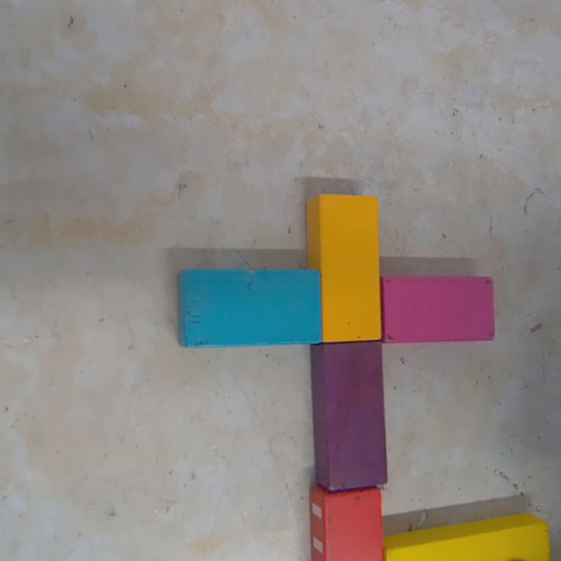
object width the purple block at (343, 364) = 31 millimetres.
